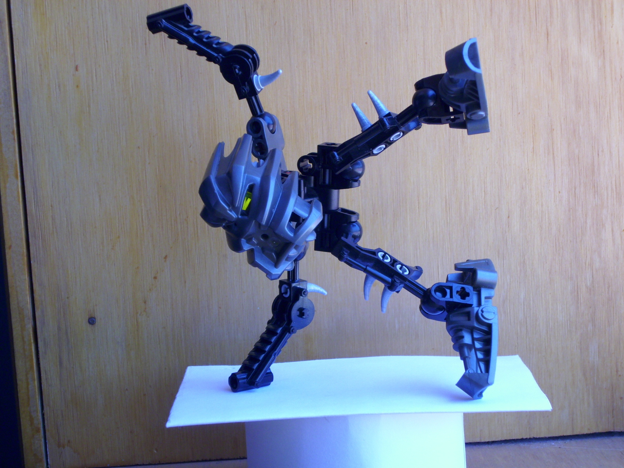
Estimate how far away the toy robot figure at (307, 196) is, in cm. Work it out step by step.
Edge pixels: (238, 44), (238, 392)
Actual size ≈ 12.9 cm
Size in pixels = 392 - 44 = 348 px
Focal length ≈ 1400 px
Depth = focal length * actual size / size in pixels = 1400 * 12.9 / 348 = 51.9 cm
